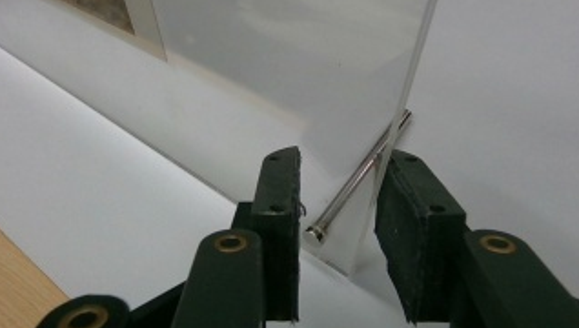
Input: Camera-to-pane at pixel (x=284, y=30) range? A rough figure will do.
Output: 19 cm
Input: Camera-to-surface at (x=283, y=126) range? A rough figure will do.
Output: 17 cm
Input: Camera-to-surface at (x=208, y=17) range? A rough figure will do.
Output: 20 cm
